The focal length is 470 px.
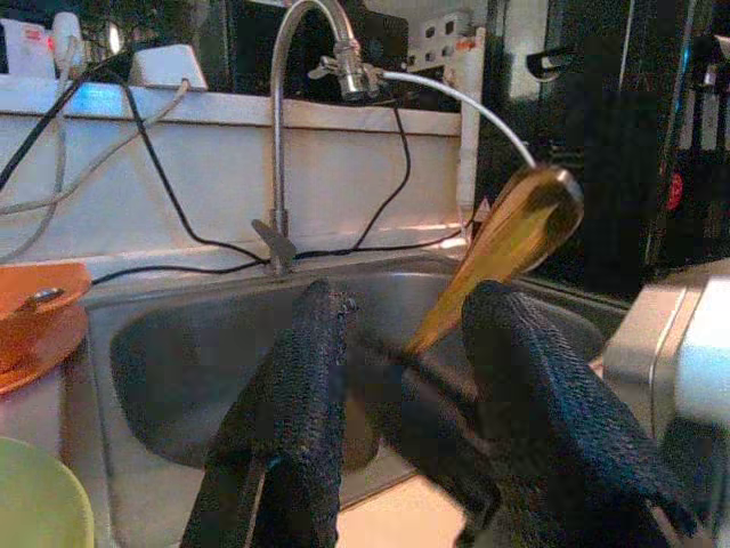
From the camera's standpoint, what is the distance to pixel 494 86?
0.671 meters

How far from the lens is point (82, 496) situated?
20.8cm

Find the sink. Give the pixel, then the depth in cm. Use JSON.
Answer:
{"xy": [207, 344], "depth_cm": 55.2}

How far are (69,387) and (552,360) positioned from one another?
1.214 feet

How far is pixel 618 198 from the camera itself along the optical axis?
0.550 meters

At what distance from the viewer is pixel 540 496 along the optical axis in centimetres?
6.4

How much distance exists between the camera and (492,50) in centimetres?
66.6

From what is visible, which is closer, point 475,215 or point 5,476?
point 5,476

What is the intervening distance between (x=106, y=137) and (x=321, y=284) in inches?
21.17

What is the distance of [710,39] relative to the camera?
482 mm

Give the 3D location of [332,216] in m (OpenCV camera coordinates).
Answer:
(-0.060, -0.094, 0.734)

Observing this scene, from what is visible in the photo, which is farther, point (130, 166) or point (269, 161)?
point (269, 161)

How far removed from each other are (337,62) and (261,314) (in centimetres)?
31.4

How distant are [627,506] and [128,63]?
1.986ft

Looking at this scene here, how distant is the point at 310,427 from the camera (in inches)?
2.48

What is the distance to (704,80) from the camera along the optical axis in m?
0.504

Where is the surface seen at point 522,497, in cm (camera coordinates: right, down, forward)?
(2.2, 3.2, 6.7)

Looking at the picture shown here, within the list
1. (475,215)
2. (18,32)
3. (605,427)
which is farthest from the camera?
(475,215)
